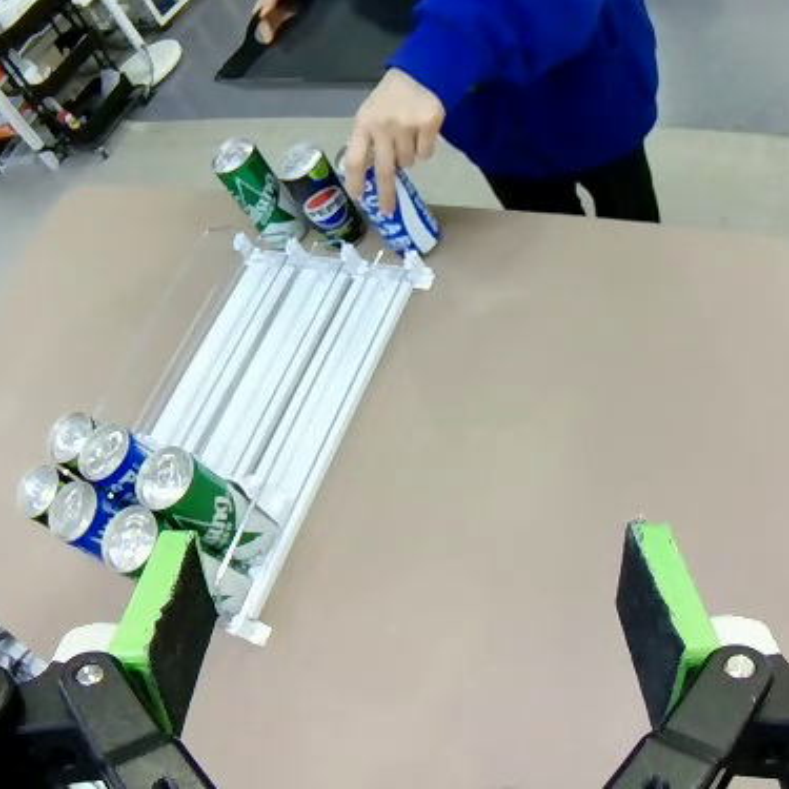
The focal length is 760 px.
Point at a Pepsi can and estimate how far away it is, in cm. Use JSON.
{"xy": [310, 179], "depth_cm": 73.1}
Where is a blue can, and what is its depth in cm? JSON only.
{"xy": [114, 453], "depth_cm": 55.5}
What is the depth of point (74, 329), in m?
0.902
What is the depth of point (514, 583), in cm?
53.8
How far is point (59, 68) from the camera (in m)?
2.683
